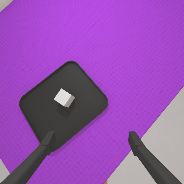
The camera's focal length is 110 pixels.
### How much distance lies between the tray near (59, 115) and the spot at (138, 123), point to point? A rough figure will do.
about 0.25 m

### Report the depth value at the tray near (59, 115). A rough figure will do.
about 0.36 m

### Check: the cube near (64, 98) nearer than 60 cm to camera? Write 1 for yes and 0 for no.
1

